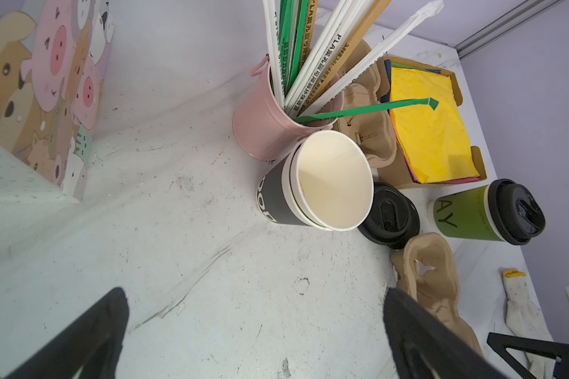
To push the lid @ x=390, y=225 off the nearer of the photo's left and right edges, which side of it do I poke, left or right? Left.
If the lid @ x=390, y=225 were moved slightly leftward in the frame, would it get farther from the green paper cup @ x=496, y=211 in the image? Yes.
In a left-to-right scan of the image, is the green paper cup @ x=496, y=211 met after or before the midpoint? After.
